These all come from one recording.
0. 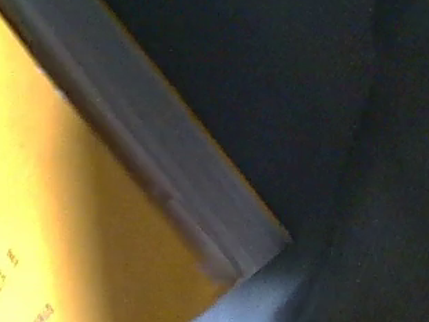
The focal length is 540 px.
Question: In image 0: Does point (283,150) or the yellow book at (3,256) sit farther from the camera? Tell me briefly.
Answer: The more distant is the yellow book at (3,256).

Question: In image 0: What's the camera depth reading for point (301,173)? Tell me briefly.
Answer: The depth is 8.5 cm.

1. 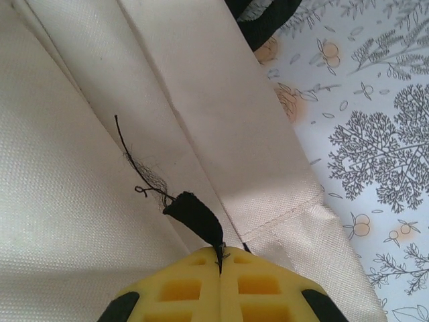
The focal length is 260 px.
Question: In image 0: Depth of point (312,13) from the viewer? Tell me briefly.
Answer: 7.8 cm, roughly.

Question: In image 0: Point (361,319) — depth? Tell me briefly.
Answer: 8.5 cm or so.

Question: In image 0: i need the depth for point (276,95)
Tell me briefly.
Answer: I'd say 8.4 cm.

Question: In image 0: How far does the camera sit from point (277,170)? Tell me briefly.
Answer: Roughly 8.7 cm from the viewpoint.

